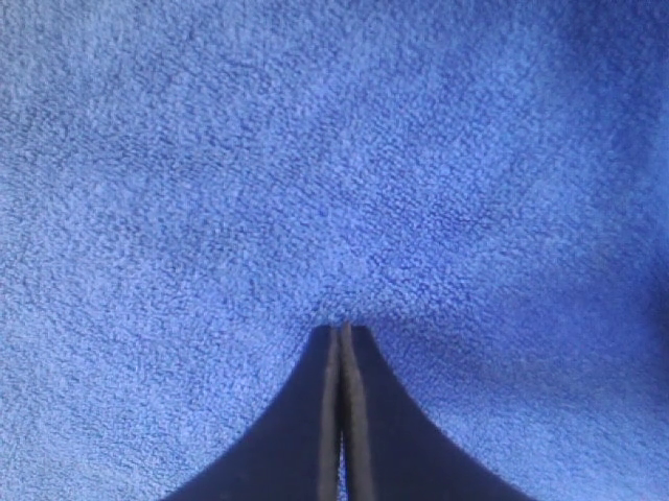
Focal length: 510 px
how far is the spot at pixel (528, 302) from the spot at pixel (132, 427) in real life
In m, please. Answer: Going straight from the spot at pixel (132, 427) to the spot at pixel (528, 302) covers 0.103 m.
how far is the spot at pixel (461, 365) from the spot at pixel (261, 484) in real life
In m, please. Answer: Going straight from the spot at pixel (261, 484) to the spot at pixel (461, 365) covers 0.069 m.
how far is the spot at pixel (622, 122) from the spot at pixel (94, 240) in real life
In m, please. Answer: Going straight from the spot at pixel (94, 240) to the spot at pixel (622, 122) covers 0.115 m.
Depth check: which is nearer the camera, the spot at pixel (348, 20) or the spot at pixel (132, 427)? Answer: Of the spot at pixel (348, 20) and the spot at pixel (132, 427), the lower depth value goes to the spot at pixel (348, 20).
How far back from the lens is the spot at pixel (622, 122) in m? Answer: Relative to the camera, the spot at pixel (622, 122) sits at a depth of 0.100 m.
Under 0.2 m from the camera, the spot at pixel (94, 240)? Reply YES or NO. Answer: YES
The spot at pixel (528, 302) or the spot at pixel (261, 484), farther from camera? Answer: Measured from the camera, the farther of the spot at pixel (528, 302) and the spot at pixel (261, 484) is the spot at pixel (528, 302).
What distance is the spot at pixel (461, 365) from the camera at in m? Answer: The camera sees the spot at pixel (461, 365) at a depth of 0.119 m.
